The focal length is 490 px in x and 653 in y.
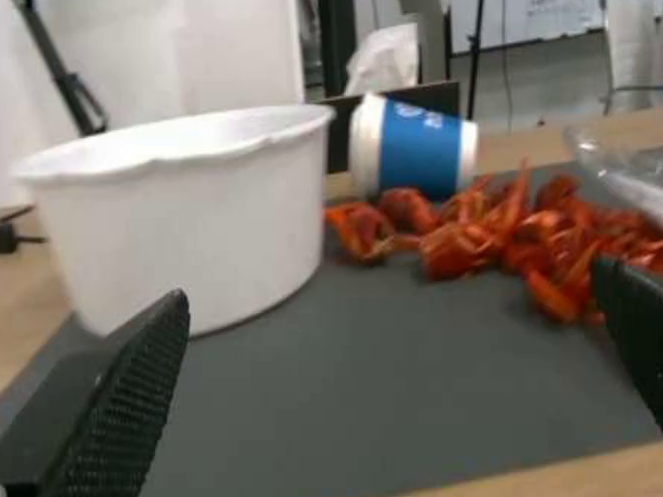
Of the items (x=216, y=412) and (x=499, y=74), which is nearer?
(x=216, y=412)

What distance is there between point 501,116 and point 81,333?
8.941 ft

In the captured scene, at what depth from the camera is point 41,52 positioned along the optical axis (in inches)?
25.68

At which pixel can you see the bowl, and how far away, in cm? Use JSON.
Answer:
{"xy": [178, 202], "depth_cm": 28.5}

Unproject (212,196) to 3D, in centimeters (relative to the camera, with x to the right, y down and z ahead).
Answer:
(-7.1, -2.3, 29.0)

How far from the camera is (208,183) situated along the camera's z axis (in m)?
0.29

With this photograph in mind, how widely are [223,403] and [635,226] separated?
0.27m

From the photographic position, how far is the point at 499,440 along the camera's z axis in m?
0.20

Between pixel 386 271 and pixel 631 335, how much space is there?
0.27 metres

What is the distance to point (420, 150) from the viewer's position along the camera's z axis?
1.591ft

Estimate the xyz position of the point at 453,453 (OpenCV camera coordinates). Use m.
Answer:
(0.052, 0.065, 0.204)

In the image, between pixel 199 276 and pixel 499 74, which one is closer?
pixel 199 276

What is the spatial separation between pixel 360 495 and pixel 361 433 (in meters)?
0.03

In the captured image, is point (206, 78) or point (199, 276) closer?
point (199, 276)

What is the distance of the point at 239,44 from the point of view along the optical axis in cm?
73.4

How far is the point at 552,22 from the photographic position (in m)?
2.46

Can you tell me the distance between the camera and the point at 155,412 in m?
0.10

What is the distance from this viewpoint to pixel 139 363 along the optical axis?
9.5cm
